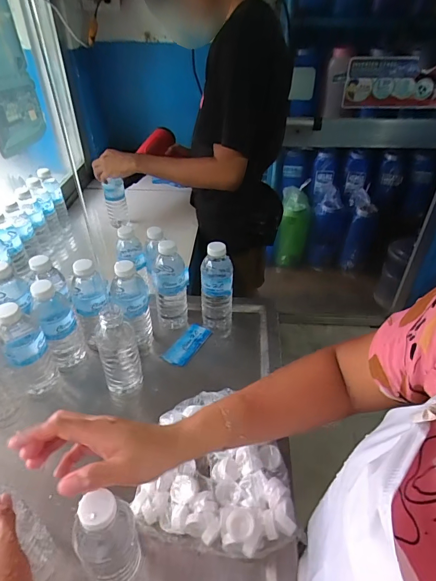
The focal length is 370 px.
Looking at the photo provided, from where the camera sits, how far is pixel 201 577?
0.43 metres

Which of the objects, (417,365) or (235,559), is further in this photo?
(235,559)

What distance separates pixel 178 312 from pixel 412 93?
1140mm

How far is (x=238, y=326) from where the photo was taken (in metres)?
0.73

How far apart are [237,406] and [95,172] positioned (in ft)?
2.55

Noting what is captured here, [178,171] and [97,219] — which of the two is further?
[97,219]

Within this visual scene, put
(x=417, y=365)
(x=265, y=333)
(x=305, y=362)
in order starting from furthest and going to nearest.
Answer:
1. (x=265, y=333)
2. (x=305, y=362)
3. (x=417, y=365)

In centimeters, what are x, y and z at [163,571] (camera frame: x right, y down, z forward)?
(-6.4, 32.8, 43.6)

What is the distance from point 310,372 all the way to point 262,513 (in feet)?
0.63

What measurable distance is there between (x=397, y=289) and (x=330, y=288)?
365 millimetres

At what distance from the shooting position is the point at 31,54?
1.10m

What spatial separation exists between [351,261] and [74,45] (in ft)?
5.83

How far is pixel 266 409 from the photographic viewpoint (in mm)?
397

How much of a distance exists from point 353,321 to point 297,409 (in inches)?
65.52

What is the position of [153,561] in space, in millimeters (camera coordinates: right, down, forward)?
(-77, 322, 444)

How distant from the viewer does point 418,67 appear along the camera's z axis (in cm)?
118.7

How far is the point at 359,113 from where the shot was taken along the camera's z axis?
1.30m

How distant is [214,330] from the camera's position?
2.375ft

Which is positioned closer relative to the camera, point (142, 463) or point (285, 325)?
point (142, 463)

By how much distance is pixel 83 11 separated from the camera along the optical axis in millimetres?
1177

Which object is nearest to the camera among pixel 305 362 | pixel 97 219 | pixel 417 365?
pixel 417 365

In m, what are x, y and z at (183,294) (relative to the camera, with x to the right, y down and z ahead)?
(-0.063, 0.008, 0.690)

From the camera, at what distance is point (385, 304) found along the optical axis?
2.01 m
